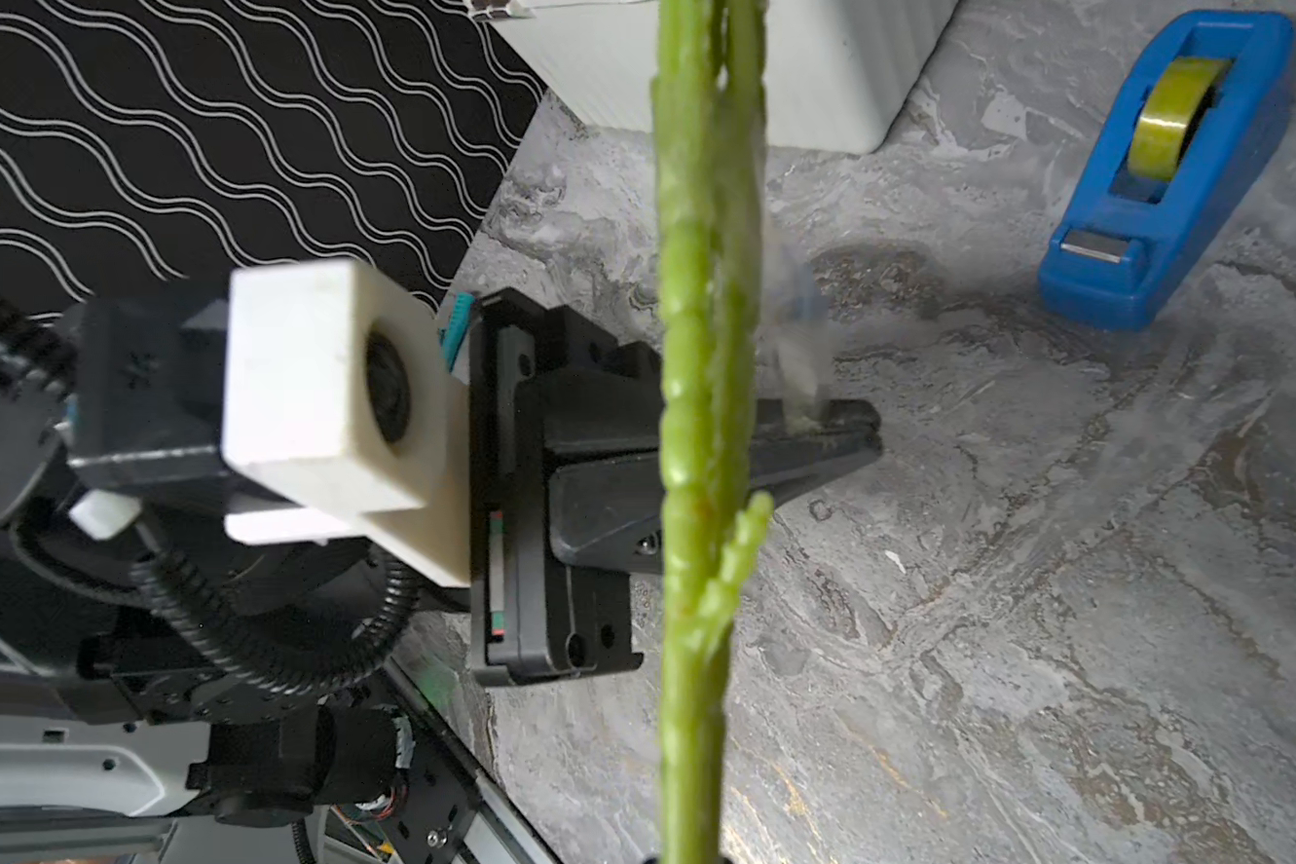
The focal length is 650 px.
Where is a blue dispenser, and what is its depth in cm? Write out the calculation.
Pixel: (1162, 155)
Opposite edges: (1103, 130), (1240, 199)
Size in the image = sqrt((1240 - 1103)**2 + (199 - 130)**2) = 153 px
Physical size ~ 6.5 cm
Depth = focal length * physical size / size in the image = 650 * 6.5 / 153 = 27.6 cm
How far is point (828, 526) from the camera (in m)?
0.37
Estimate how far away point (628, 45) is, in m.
0.42
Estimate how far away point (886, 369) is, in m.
0.37
